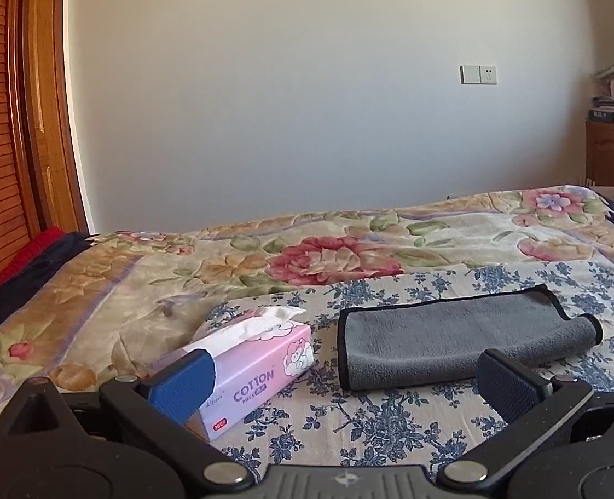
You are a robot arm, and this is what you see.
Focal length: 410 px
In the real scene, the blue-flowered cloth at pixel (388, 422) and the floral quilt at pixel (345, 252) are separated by 21.2 inches, point to point.
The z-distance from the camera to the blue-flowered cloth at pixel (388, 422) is 13.5 inches.
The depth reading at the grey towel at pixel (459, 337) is 17.5 inches.
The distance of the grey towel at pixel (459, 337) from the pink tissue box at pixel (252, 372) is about 9.5 inches.
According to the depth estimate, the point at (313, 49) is 63.4 inches from the camera.
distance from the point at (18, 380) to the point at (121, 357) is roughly 6.7 inches
